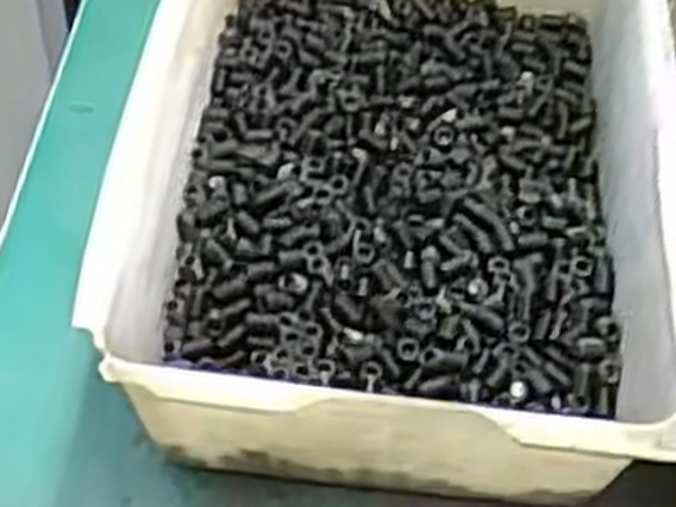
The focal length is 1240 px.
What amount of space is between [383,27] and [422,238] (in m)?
0.084

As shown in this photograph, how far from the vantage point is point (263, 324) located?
31.3cm

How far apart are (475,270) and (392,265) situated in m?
0.023

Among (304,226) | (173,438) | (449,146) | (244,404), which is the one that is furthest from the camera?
(449,146)

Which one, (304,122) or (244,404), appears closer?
(244,404)

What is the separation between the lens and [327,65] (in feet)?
1.215

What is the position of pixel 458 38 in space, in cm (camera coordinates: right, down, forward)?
(3.8, -6.7, 39.3)

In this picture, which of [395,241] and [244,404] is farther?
[395,241]

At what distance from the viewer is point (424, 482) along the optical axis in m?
0.297

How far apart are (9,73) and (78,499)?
51.8cm

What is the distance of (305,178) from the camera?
1.106 ft

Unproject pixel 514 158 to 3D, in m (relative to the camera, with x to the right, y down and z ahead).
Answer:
(0.052, -0.028, 0.368)

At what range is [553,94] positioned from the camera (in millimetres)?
385

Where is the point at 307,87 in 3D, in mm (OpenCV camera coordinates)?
(-9, -48, 361)

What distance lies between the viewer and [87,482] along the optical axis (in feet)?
1.008

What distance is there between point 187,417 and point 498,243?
0.101m

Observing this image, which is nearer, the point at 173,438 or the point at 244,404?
the point at 244,404

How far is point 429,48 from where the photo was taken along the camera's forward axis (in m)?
0.387

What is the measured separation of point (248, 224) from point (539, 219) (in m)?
0.081

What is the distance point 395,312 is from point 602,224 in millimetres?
67

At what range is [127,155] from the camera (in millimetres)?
304

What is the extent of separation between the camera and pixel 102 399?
32.0cm

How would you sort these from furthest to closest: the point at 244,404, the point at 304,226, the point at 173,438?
the point at 304,226, the point at 173,438, the point at 244,404
